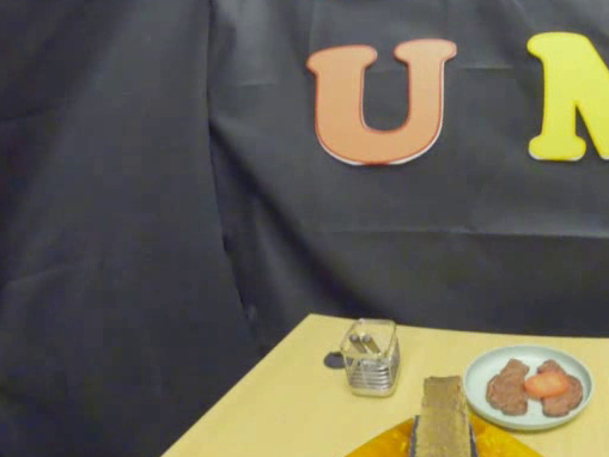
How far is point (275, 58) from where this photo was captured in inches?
32.62

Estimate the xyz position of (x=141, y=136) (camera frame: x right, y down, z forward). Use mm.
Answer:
(-382, -223, 774)

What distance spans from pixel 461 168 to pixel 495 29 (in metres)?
0.356

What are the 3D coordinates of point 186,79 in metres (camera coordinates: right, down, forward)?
(-0.320, -0.391, 0.827)

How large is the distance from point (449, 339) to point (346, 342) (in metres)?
0.237

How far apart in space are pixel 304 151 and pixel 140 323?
22.51 inches

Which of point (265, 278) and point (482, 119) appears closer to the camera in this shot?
point (482, 119)

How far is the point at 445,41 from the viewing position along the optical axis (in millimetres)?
682

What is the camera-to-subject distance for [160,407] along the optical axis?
796 millimetres

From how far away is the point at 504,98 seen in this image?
64.9cm

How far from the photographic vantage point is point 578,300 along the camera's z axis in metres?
0.642

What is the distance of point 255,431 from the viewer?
19.41 inches

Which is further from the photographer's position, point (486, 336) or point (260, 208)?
point (260, 208)

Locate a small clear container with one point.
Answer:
[372,357]

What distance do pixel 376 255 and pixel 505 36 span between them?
23.92 inches

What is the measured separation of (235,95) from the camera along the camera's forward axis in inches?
34.06

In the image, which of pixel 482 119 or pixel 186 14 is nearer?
pixel 482 119

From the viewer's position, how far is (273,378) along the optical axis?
62.2 cm
